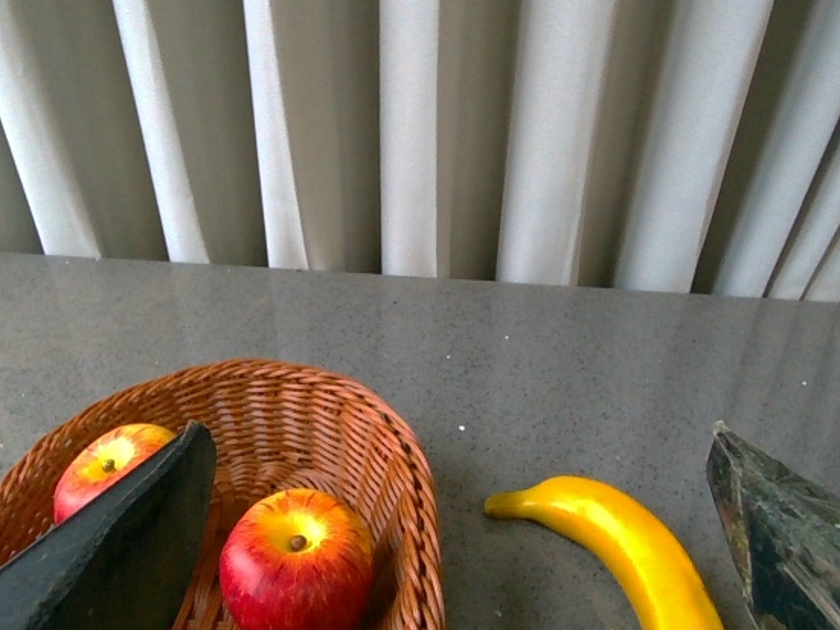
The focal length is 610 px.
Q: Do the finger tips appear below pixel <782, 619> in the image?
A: no
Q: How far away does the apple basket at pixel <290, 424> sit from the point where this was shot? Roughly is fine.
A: 412 millimetres
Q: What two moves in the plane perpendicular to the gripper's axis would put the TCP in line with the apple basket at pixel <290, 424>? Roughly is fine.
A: 83 millimetres to the left, 200 millimetres down
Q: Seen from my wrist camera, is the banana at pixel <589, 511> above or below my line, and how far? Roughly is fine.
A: 212 millimetres down
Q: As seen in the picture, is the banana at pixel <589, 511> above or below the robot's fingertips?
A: below
